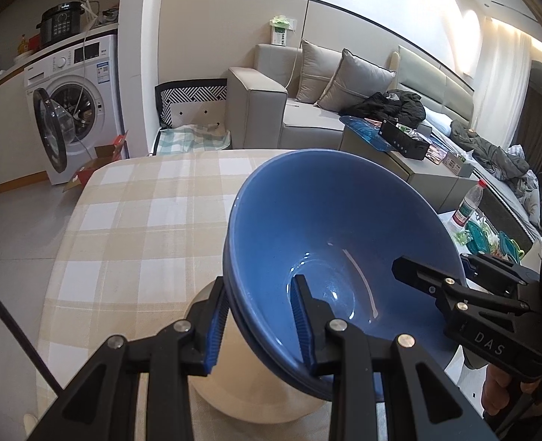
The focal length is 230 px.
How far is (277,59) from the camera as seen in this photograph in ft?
4.286

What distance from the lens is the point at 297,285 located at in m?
0.110

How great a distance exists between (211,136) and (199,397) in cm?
162.2

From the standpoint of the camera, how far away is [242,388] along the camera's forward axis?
7.02 inches

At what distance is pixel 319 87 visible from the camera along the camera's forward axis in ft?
4.369

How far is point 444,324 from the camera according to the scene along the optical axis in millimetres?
113

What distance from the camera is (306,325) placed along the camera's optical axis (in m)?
0.082

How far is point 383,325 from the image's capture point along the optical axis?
157mm

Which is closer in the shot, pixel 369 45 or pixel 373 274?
pixel 373 274

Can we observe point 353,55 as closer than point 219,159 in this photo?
No

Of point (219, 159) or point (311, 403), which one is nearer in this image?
point (311, 403)

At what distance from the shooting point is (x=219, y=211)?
42.0 cm

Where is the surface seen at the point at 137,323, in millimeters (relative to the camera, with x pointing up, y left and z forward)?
(-137, 176, 244)

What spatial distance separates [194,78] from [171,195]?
55.26 inches

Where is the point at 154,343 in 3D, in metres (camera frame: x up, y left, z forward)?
(-0.042, 0.039, 0.062)

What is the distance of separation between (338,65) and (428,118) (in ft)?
3.496

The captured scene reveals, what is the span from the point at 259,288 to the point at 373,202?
0.396 feet
